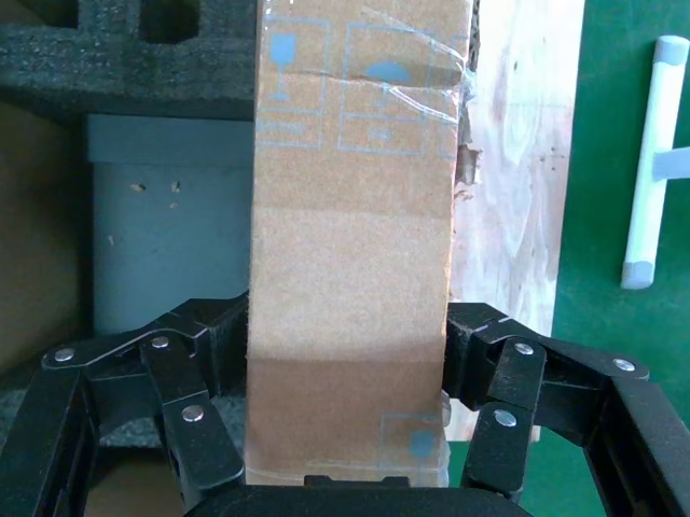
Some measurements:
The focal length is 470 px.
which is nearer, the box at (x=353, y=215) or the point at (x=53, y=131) the box at (x=353, y=215)
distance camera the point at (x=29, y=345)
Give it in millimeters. 388 millimeters
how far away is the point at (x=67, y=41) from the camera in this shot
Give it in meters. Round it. 0.30 meters
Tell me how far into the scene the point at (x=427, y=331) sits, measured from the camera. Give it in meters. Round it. 0.12 meters
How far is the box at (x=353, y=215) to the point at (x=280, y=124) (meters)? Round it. 0.03 meters
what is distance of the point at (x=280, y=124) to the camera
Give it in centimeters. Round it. 11 centimeters
